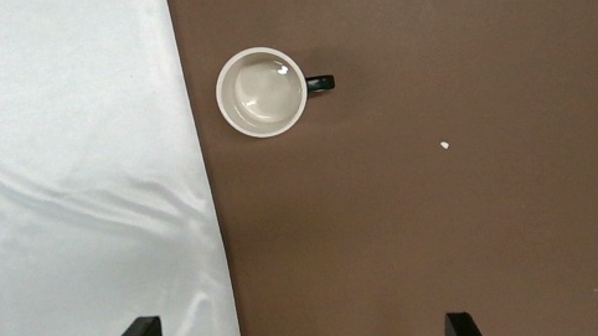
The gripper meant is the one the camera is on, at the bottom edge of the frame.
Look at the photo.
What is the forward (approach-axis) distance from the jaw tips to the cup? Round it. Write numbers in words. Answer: Forty-three centimetres
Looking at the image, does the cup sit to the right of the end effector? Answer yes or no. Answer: No
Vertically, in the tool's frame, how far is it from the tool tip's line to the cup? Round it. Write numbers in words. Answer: Up: eight centimetres
